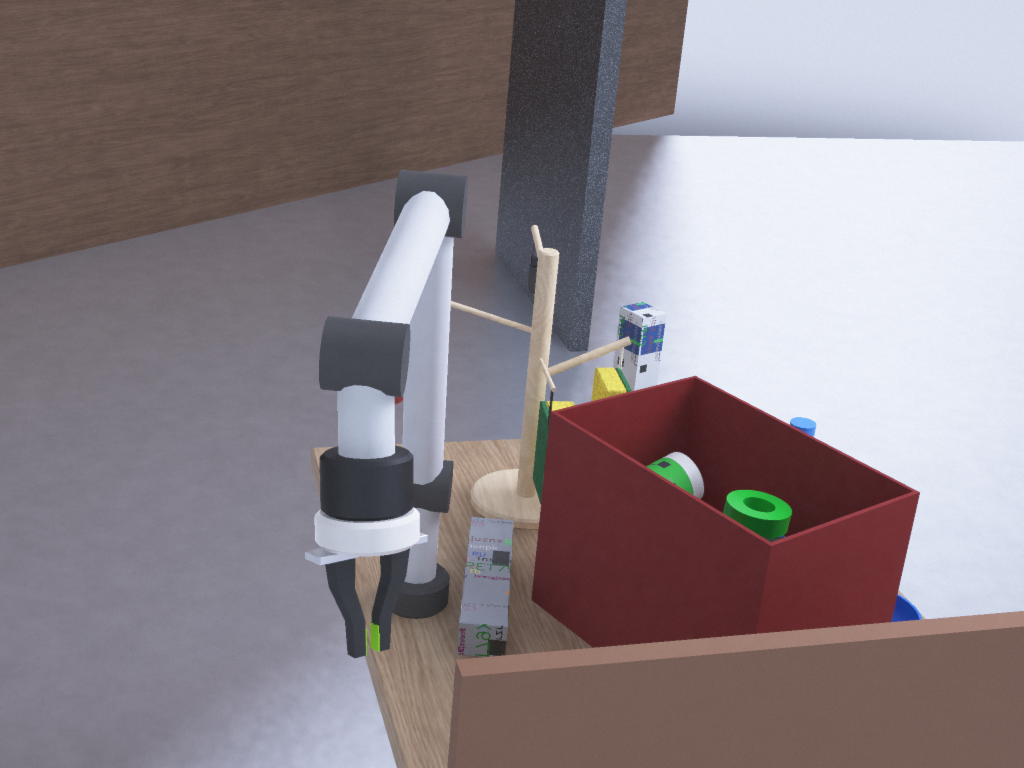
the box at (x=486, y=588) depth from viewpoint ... 1.43 metres
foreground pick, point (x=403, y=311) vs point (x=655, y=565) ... point (x=403, y=311)
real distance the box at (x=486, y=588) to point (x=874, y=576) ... 0.38 metres
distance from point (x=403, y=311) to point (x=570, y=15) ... 2.86 metres
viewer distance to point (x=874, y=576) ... 1.30 metres
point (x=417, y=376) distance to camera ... 1.30 metres
